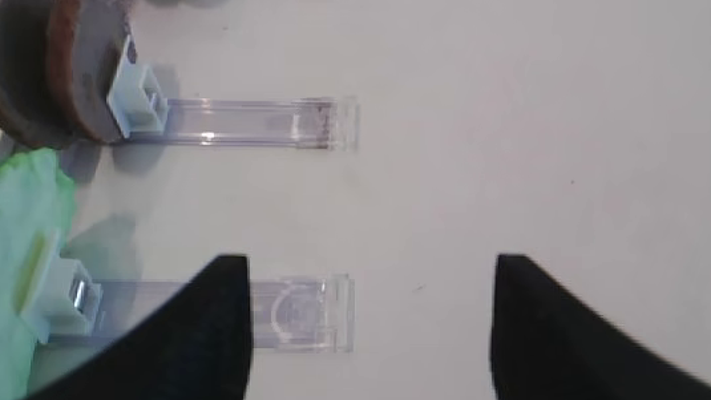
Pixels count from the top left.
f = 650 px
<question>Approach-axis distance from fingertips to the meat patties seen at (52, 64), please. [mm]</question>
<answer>approx. 186 millimetres</answer>
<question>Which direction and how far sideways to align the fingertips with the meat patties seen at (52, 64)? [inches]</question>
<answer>left 5.5 inches</answer>
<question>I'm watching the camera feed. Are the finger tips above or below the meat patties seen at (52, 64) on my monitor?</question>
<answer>below</answer>
